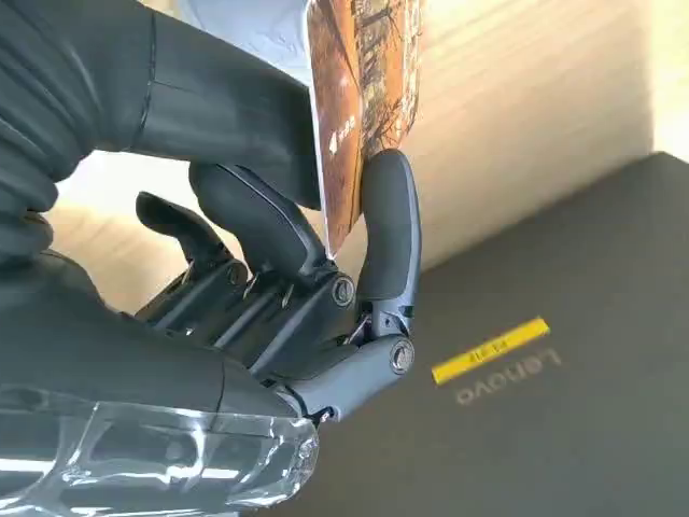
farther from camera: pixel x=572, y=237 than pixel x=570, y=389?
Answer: Yes.
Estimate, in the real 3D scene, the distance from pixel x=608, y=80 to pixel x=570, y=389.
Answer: 20.9 cm.
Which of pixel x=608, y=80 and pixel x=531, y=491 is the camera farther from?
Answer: Pixel x=608, y=80.
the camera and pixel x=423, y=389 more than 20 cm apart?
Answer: Yes.
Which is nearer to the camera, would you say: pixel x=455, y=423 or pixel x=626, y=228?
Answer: Pixel x=455, y=423.
